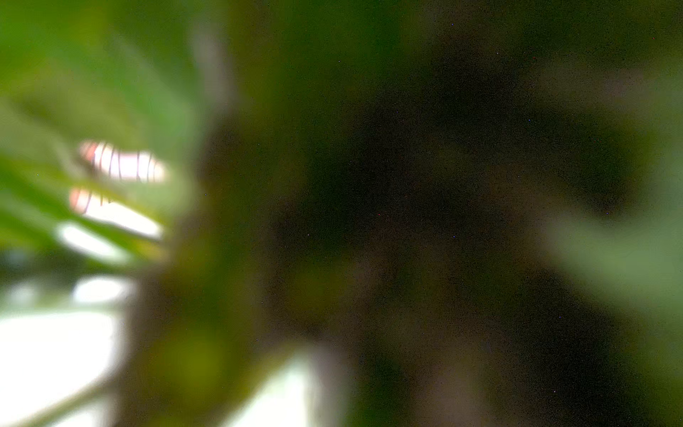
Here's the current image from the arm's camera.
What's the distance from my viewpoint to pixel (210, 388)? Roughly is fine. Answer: ~71 millimeters
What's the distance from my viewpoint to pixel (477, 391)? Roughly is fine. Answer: ~62 millimeters
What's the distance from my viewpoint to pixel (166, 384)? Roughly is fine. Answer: ~70 millimeters
